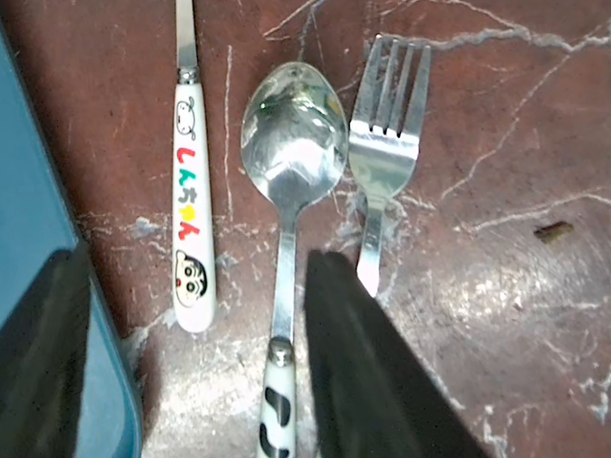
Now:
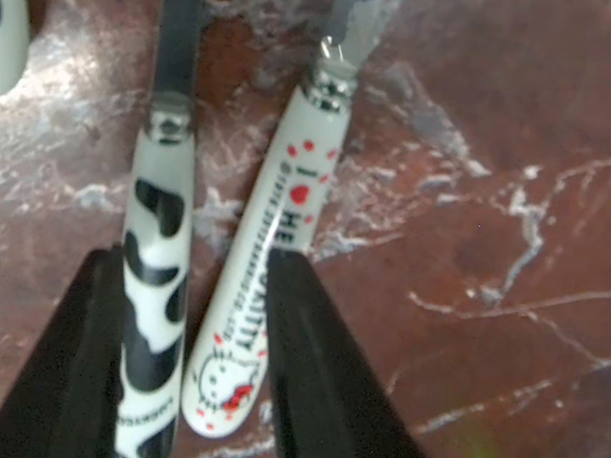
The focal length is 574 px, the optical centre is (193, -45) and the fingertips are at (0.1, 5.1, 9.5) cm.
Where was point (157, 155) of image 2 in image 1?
[276, 373]
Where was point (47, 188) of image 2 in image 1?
[217, 400]
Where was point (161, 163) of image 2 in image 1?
[278, 378]
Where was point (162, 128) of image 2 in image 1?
[278, 359]
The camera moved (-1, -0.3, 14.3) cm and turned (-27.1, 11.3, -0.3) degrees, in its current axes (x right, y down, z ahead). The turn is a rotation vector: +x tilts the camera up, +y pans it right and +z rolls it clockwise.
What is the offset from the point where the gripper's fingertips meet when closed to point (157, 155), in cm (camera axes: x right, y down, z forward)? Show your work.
In image 1: (276, 373)
Lens distortion: small, but non-square pixels can throw off triangulation
Estimated depth ≈ 9.9 cm
Right of the camera ≈ -0.6 cm
Down from the camera ≈ 3.2 cm
Offset = (right, down, depth) - fingertips = (-0.6, 3.2, 9.9) - (0.1, 5.1, 9.5) = (-0.7, -1.9, 0.4) cm
Between the fingers? maybe
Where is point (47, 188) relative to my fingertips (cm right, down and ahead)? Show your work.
In image 1: (217, 400)
Lens distortion: small, but non-square pixels can throw off triangulation
Estimated depth ≈ 11.3 cm
Right of the camera ≈ -2.9 cm
Down from the camera ≈ 4.3 cm
Offset = (right, down, depth) - fingertips = (-2.9, 4.3, 11.3) - (0.1, 5.1, 9.5) = (-3.0, -0.8, 1.8) cm
Between the fingers? no
